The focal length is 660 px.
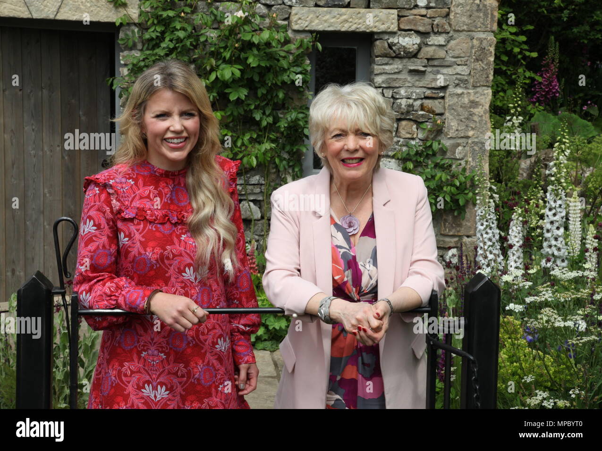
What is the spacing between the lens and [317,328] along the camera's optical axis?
6.61 ft

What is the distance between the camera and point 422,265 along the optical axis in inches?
78.7

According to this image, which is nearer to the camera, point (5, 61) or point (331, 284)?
point (331, 284)

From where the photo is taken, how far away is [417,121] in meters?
5.80

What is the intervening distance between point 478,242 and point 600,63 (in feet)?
21.4

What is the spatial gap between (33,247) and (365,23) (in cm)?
347

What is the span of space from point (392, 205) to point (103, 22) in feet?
13.5

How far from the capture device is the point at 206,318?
179 cm

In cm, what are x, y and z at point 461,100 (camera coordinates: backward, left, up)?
(-577, -141, 110)

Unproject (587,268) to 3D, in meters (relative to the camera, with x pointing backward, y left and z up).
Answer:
(-3.77, -1.64, -0.25)

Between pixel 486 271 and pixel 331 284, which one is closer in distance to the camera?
pixel 331 284

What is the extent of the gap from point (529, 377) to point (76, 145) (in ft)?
14.3

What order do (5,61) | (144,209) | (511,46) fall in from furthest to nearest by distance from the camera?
(511,46) > (5,61) > (144,209)

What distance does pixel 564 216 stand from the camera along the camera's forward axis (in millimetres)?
4336

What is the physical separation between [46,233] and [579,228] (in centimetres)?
435

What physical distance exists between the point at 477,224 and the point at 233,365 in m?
2.87

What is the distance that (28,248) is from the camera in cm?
574

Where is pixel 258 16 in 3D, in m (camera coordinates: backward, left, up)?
(-5.44, 0.35, 1.73)

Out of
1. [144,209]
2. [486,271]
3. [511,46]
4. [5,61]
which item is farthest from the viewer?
[511,46]

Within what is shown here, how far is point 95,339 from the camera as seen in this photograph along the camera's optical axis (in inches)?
131

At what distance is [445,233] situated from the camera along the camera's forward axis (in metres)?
5.91

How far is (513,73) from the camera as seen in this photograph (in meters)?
8.96

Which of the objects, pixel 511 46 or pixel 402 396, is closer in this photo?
pixel 402 396
